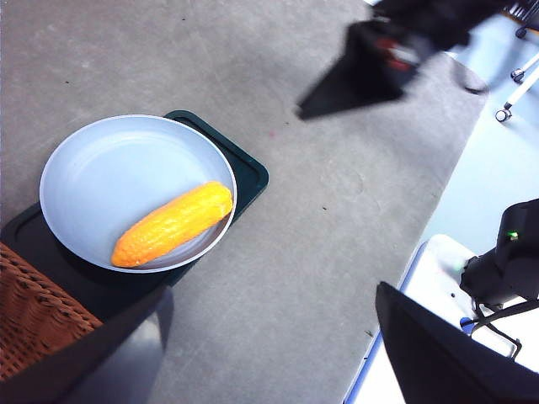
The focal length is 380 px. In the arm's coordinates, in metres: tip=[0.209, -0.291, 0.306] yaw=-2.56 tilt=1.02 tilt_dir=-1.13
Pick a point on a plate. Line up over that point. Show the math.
Plate: pixel (118, 168)
Where the gripper would land: below the picture
Offset right in the picture ≈ -0.133 m
Offset up in the picture ≈ 0.256 m
Picture right, in the arm's axes = (cos(yaw), sin(yaw)) = (cos(-2.56), sin(-2.56)) = (-0.836, -0.549)
Picture up, in the arm's axes = (-sin(yaw), cos(yaw)) = (0.549, -0.836)
Move = offset right * picture right + offset up * picture up = -0.133 * (-0.836, -0.549) + 0.256 * (0.549, -0.836) = (0.252, -0.141) m
New position = tip + move = (0.209, -0.291) + (0.252, -0.141) = (0.461, -0.432) m
Length of the move = sqrt(0.252^2 + (-0.141)^2) = 0.289 m
Lined up before the move (within 0.02 m)? 0.289 >= 0.02, so no
